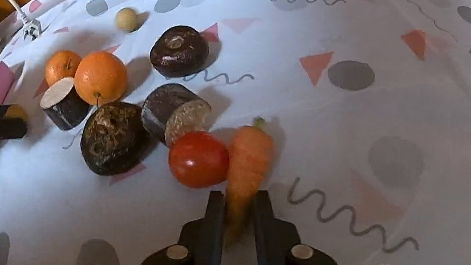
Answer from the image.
<question>Looking at the picture, what's the actual width of the tomato at pixel <198, 159>?
A: 0.6 inches
B: 0.2 inches
C: 0.3 inches
D: 1.1 inches</question>
<answer>D: 1.1 inches</answer>
<question>What is the distance between the camera and the small carrot at pixel <252, 147>?
A: 7.3 inches
B: 5.1 inches
C: 10.6 inches</question>
<answer>B: 5.1 inches</answer>
